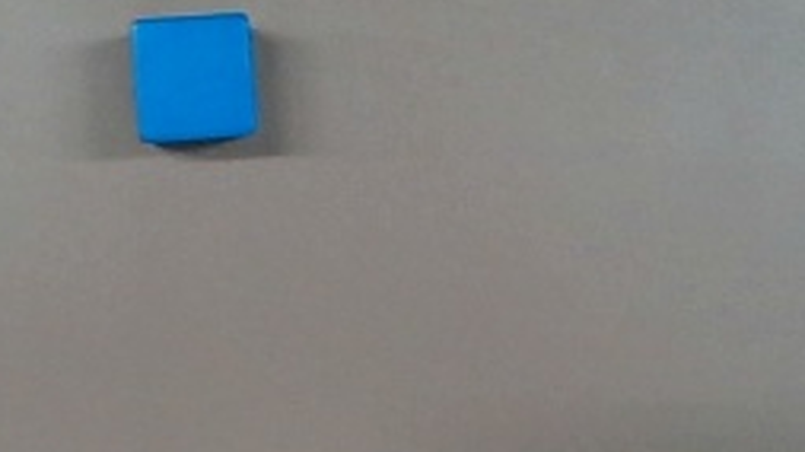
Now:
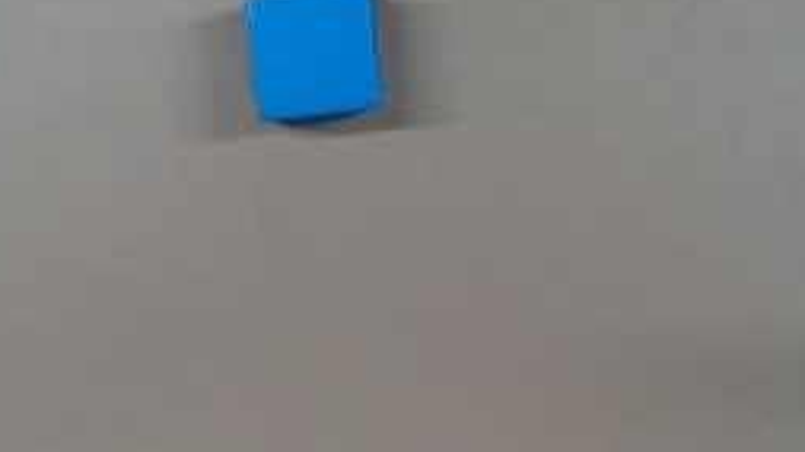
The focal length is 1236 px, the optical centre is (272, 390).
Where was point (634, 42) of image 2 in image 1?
[490, 87]
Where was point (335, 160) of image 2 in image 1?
[210, 184]
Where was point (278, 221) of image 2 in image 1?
[154, 239]
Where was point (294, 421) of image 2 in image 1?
[164, 433]
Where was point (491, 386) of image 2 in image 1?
[353, 404]
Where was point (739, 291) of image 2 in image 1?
[582, 320]
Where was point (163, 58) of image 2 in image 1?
[48, 79]
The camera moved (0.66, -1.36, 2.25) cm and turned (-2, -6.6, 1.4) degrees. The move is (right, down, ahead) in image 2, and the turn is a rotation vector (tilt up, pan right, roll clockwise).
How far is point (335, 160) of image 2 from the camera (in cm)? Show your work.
Match in image 1: (210, 184)
Lens distortion: small
With the camera's turn undone = (210, 184) rotated by (2, 6.6, -1.4) degrees = (347, 139)
Parallax in y = 139 - 160 = -21 px
Pixels from centre = 139 - 390 = -251 px
Depth = (focal length × move down - pixels from centre × move ahead) / parallax = (1236 × (-1.36) - (-251) × 2.25) / (-21) = (-1680.96 - (-564.75)) / (-21) = -1116.21 / (-21) = 53.2 cm
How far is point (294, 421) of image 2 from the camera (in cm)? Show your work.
Match in image 1: (164, 433)
Lens distortion: small
With the camera's turn undone = (164, 433) rotated by (2, 6.6, -1.4) degrees = (307, 391)
Parallax in y = 391 - 421 = -30 px
Pixels from centre = 391 - 390 = 1 px
Depth = (focal length × move down - pixels from centre × move ahead) / parallax = (1236 × (-1.36) - 1 × 2.25) / (-30) = (-1680.96 - 2.25) / (-30) = -1683.21 / (-30) = 56.1 cm
